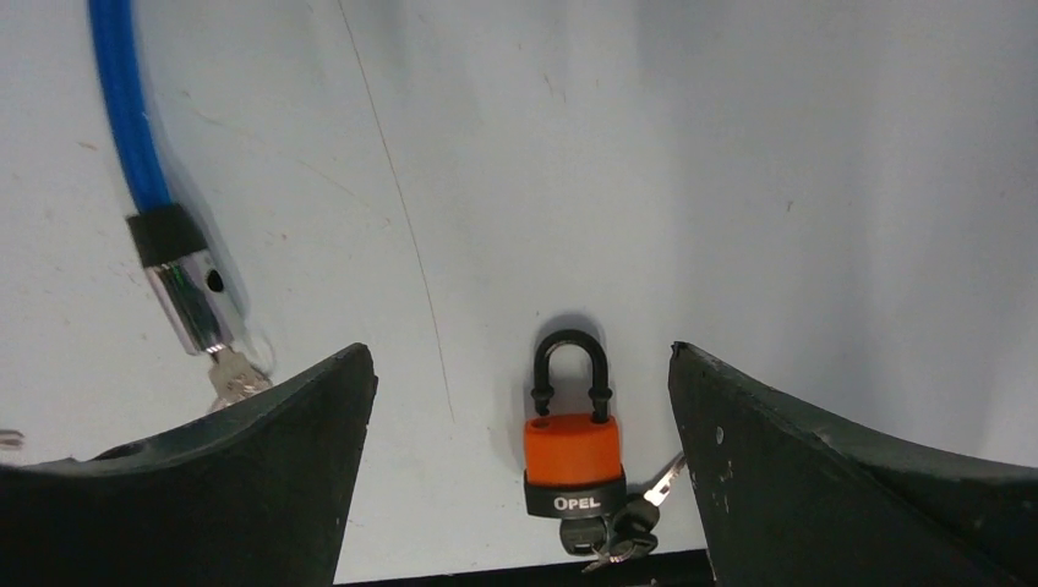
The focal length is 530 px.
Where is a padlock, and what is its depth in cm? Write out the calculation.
Location: (574, 486)
Endpoints: (558, 332), (578, 519)
Apparent size = √((578 − 558)² + (519 − 332)²) = 188 px
Actual size ≈ 8.4 cm
Depth = focal length × actual size ÷ apparent size = 530 × 8.4 ÷ 188 = 23.7 cm
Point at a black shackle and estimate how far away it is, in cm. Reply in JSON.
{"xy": [567, 336], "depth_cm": 22.6}
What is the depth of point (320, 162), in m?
0.209
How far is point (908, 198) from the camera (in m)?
0.204
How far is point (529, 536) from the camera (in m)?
0.270
